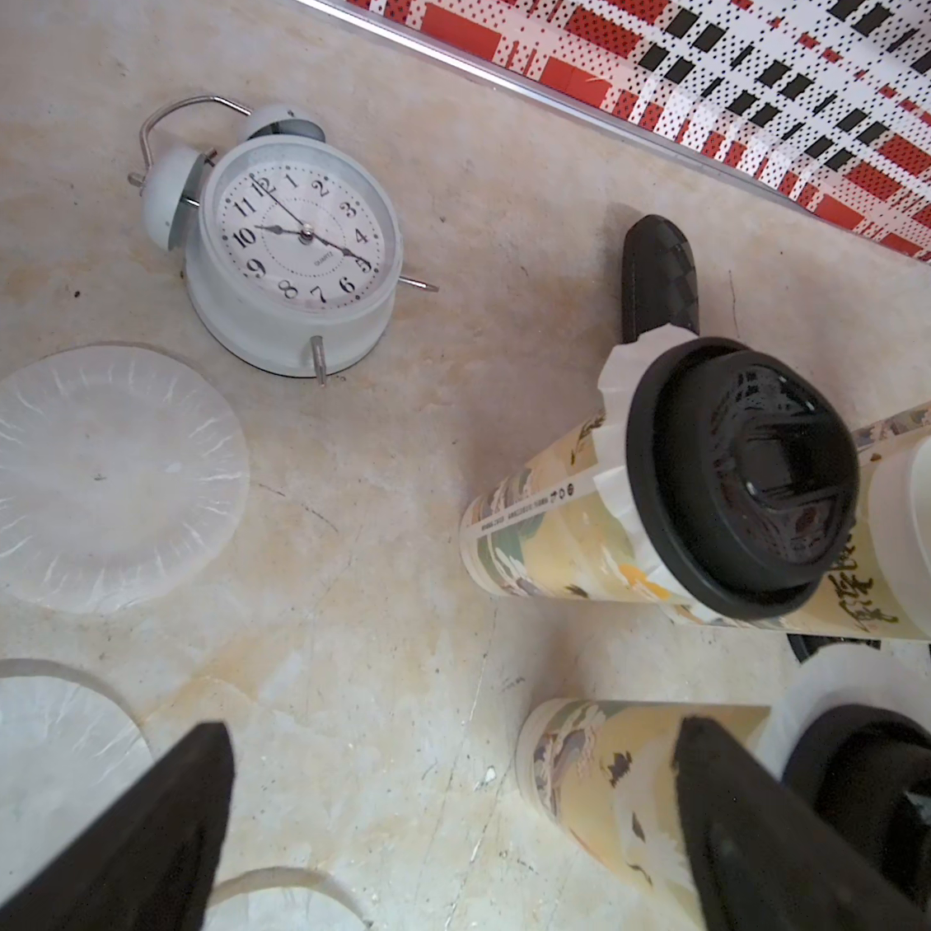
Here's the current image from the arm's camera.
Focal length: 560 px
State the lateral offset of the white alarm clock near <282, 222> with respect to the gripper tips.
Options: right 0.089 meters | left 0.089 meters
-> left 0.089 meters
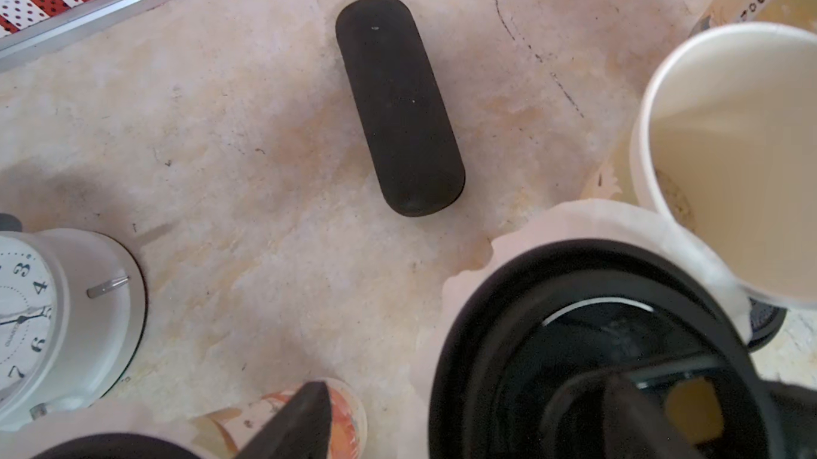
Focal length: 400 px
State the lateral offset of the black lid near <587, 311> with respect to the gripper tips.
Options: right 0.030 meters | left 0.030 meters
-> right 0.030 meters
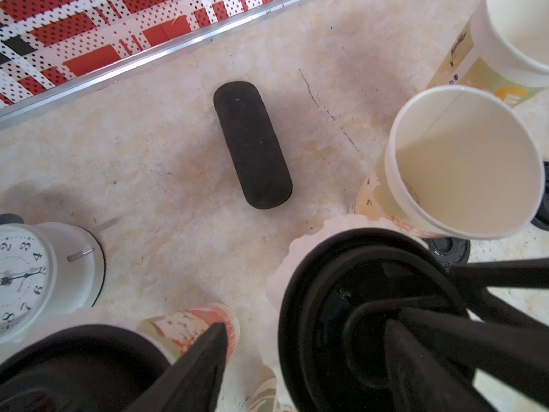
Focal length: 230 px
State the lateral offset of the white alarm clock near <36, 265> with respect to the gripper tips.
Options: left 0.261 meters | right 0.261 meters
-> left 0.261 meters
